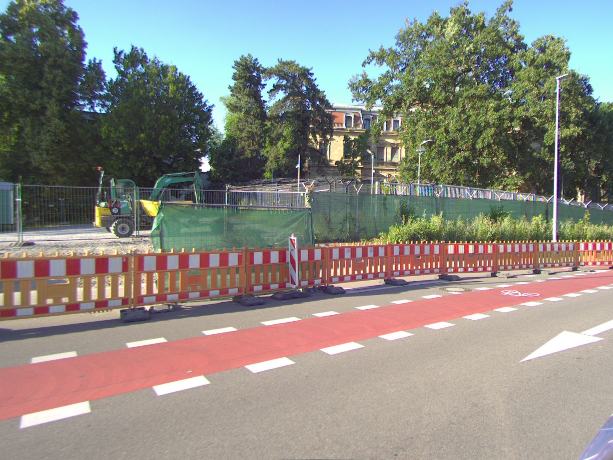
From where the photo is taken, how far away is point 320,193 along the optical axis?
15362 mm

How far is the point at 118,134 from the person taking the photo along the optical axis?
26232 millimetres

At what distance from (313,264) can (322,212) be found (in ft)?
10.7

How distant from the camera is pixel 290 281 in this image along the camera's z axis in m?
8.61

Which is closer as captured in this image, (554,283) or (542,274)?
(554,283)

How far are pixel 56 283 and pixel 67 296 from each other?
3.73 feet

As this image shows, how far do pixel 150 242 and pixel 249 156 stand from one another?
3475 cm

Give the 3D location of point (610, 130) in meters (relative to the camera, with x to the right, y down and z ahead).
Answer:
(27.60, -8.70, 33.48)

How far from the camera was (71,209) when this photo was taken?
28808 mm

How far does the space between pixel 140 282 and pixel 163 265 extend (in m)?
2.68

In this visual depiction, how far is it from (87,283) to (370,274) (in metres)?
6.75

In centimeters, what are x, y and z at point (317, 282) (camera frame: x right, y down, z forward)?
(26, 120, 906)

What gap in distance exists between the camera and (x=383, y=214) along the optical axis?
17.0 m

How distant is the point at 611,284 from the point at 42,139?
31.7 meters

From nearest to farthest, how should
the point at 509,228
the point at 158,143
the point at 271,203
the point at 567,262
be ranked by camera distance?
the point at 567,262, the point at 509,228, the point at 271,203, the point at 158,143

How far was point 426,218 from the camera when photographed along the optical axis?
1836 centimetres

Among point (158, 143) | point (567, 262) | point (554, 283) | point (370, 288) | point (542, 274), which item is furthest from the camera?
point (158, 143)

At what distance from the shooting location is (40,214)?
92.2 ft

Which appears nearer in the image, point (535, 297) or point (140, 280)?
point (535, 297)

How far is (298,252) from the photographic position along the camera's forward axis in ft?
28.7

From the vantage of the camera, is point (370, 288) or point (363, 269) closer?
point (370, 288)

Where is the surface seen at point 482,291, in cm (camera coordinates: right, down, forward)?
(410, 138, 869)

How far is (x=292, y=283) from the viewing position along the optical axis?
8600mm
